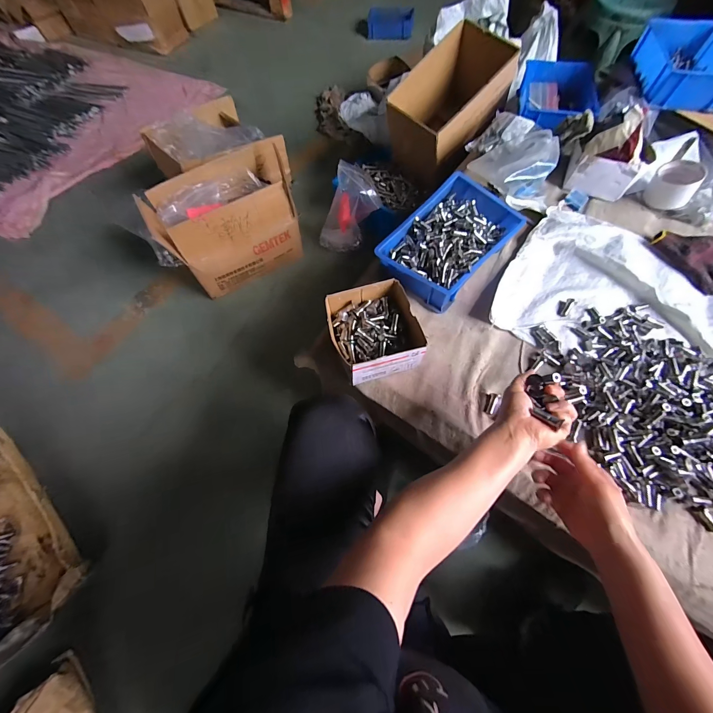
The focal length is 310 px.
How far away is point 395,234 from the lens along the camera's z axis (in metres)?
0.62

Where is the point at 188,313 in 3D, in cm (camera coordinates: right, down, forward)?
(-56.7, -14.5, 105.9)

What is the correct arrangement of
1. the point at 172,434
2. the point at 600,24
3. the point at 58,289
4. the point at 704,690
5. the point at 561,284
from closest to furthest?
the point at 704,690
the point at 561,284
the point at 172,434
the point at 58,289
the point at 600,24

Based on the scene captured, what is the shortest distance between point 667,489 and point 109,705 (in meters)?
1.08

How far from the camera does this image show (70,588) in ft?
2.26

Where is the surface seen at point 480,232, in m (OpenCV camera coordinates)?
(0.241, -0.240, 0.610)

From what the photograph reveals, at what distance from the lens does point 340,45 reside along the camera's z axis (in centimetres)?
181.6

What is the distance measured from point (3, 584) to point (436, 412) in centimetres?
105.2

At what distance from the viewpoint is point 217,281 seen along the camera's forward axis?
38.78 inches

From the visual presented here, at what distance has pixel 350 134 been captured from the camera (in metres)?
1.37

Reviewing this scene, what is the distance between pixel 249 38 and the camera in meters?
1.81

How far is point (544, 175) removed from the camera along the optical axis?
699 mm

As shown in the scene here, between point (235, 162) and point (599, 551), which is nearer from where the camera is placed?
point (599, 551)

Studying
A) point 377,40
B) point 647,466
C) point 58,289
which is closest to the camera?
point 647,466

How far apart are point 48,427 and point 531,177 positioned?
138.8cm

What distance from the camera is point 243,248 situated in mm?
943

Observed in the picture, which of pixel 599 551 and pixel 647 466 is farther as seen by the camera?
pixel 647 466

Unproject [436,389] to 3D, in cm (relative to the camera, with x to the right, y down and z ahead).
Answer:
(14.1, 5.9, 55.5)

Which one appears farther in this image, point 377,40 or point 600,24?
point 377,40

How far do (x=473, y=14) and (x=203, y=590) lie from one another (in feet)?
6.40

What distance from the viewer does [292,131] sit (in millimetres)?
1656

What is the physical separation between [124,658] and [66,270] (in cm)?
125.1

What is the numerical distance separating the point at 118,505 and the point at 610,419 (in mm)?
1064
